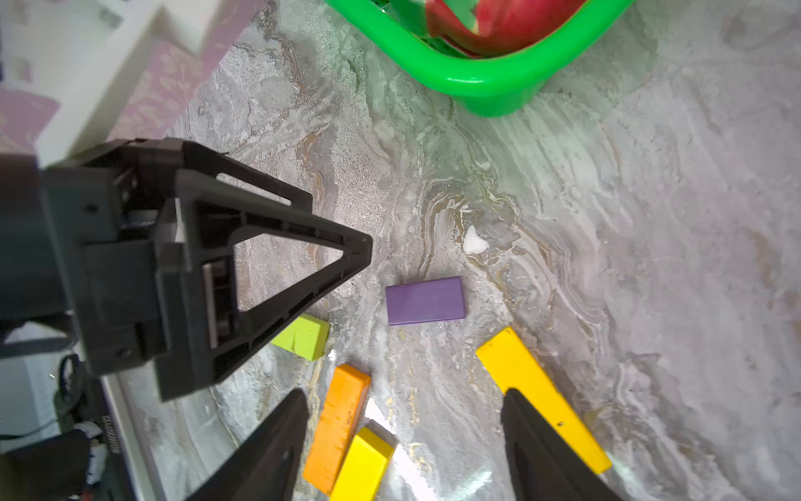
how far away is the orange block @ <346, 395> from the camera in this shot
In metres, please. 0.226 metres from the camera.
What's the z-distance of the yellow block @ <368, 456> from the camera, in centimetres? About 21.3 centimetres.
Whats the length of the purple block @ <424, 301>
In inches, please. I'd put the purple block @ <424, 301> at 2.3 inches.
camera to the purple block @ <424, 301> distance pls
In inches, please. It's 8.5 inches away.
